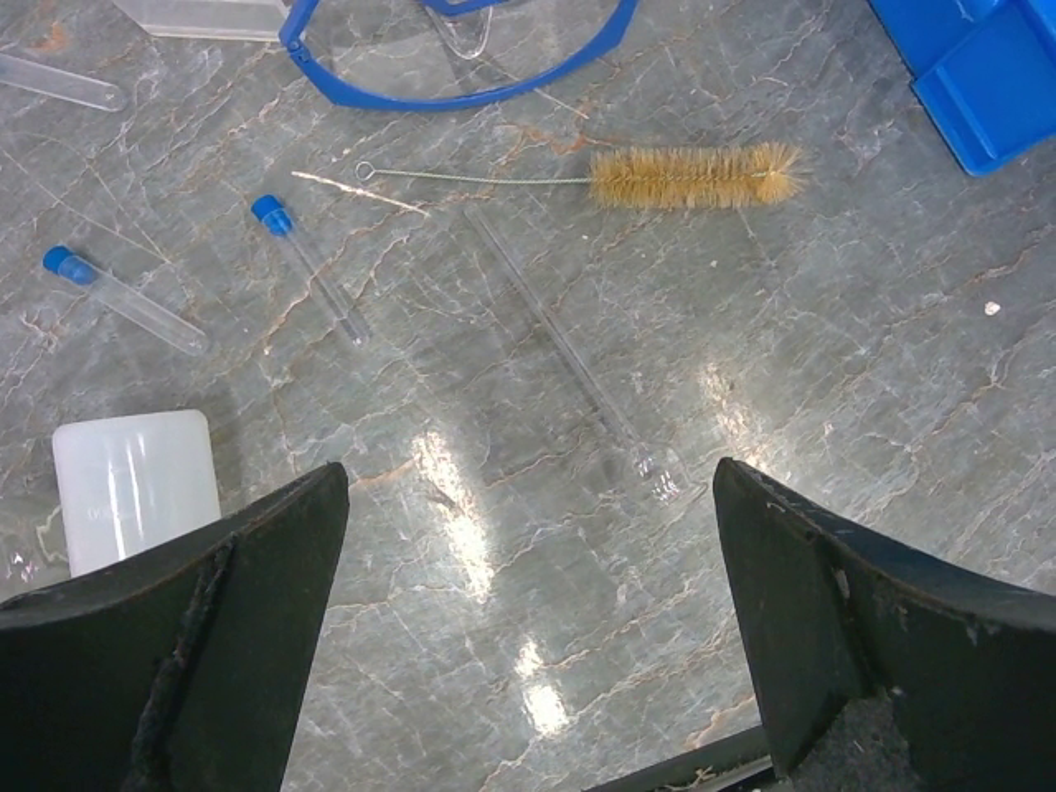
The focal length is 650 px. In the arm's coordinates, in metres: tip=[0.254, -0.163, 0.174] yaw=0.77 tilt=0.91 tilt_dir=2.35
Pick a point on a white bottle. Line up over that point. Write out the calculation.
White bottle: at (137, 479)
Going straight down, the gripper lands at: (539, 447)
Gap right in the picture: about -0.170 m
Gap up in the picture: about -0.011 m
Picture right, in the arm's axes = (cos(yaw), sin(yaw)) = (cos(0.77), sin(0.77)) = (0.718, 0.696)
Picture up, in the arm's axes = (-sin(yaw), cos(yaw)) = (-0.696, 0.718)
Move = gap right * picture right + gap up * picture up = -0.170 * (0.718, 0.696) + (-0.011) * (-0.696, 0.718) = (-0.114, -0.126) m
Goal = tip + move = (0.254, -0.163) + (-0.114, -0.126) = (0.140, -0.289) m
Distance to move = sqrt((-0.114)^2 + (-0.126)^2) = 0.170 m
Lined up before moving (within 0.02 m)? 0.170 >= 0.02, so no
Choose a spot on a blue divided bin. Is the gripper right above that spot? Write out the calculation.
Blue divided bin: at (980, 56)
Going straight down, the gripper lands at: (539, 447)
Gap right in the picture: about 0.186 m
Gap up in the picture: about 0.164 m
Picture right, in the arm's axes = (cos(yaw), sin(yaw)) = (cos(0.77), sin(0.77)) = (0.718, 0.696)
Picture up, in the arm's axes = (-sin(yaw), cos(yaw)) = (-0.696, 0.718)
Move = gap right * picture right + gap up * picture up = 0.186 * (0.718, 0.696) + 0.164 * (-0.696, 0.718) = (0.019, 0.247) m
Goal = tip + move = (0.254, -0.163) + (0.019, 0.247) = (0.273, 0.084) m
Distance to move = sqrt(0.019^2 + 0.247^2) = 0.248 m
Lined up (within 0.02 m)? 0.248 >= 0.02, so no
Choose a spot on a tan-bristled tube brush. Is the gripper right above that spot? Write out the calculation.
Tan-bristled tube brush: at (749, 174)
Going straight down, the gripper lands at: (539, 447)
Gap right in the picture: about 0.094 m
Gap up in the picture: about 0.122 m
Picture right, in the arm's axes = (cos(yaw), sin(yaw)) = (cos(0.77), sin(0.77)) = (0.718, 0.696)
Picture up, in the arm's axes = (-sin(yaw), cos(yaw)) = (-0.696, 0.718)
Move = gap right * picture right + gap up * picture up = 0.094 * (0.718, 0.696) + 0.122 * (-0.696, 0.718) = (-0.017, 0.153) m
Goal = tip + move = (0.254, -0.163) + (-0.017, 0.153) = (0.237, -0.010) m
Distance to move = sqrt((-0.017)^2 + 0.153^2) = 0.154 m
Lined up (within 0.02 m)? 0.154 >= 0.02, so no
